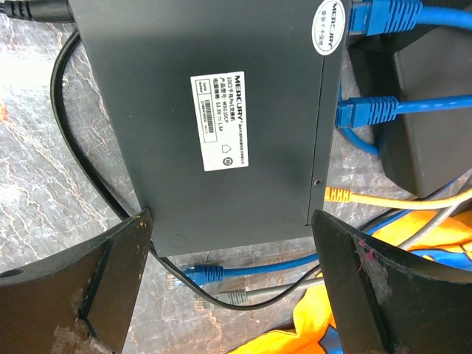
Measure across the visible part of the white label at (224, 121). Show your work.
Physical span: about 2.1 cm
Endpoints: (197, 124), (246, 119)
Span in pixels = sqrt((246 - 197)^2 + (124 - 119)^2) = 49 px
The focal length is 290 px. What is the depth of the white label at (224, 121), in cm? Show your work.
Depth = focal length * physical span / span in pixels = 290 * 2.1 / 49 = 12.4 cm
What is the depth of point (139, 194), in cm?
14.3
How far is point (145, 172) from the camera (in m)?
0.136
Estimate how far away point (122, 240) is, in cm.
11.3
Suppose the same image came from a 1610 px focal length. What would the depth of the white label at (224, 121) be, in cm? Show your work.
Depth = focal length * physical span / span in pixels = 1610 * 2.1 / 49 = 69.0 cm
